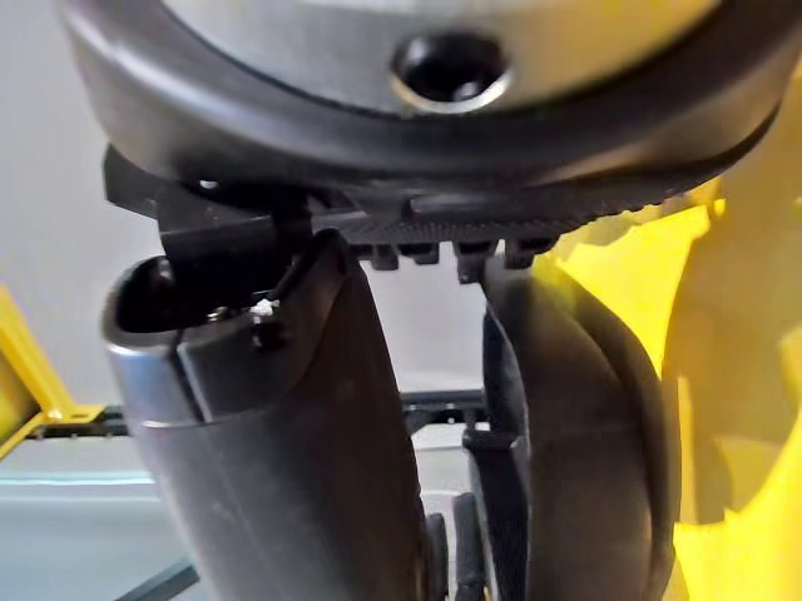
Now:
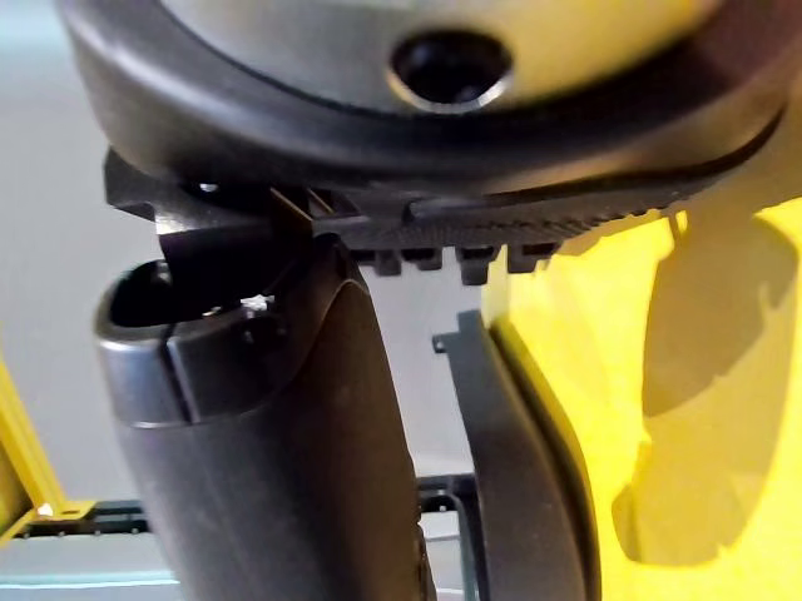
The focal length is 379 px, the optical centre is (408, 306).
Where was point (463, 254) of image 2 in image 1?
on the gripper
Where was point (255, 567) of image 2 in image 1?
moved
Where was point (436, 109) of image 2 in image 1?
moved
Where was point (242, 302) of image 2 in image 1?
on the gripper
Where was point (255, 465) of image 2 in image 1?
on the gripper
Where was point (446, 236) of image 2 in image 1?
on the gripper
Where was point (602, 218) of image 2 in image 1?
on the gripper
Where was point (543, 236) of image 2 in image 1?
on the gripper
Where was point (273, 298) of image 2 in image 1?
on the gripper
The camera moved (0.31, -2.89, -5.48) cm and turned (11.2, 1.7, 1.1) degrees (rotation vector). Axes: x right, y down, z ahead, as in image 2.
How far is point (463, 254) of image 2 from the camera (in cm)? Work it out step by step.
In image 1: it moves with the camera, so can't triangulate
Estimated depth ≈ 11.2 cm
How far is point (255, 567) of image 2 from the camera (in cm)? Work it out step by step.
In image 1: it moved, so can't triangulate
Estimated depth ≈ 6.2 cm
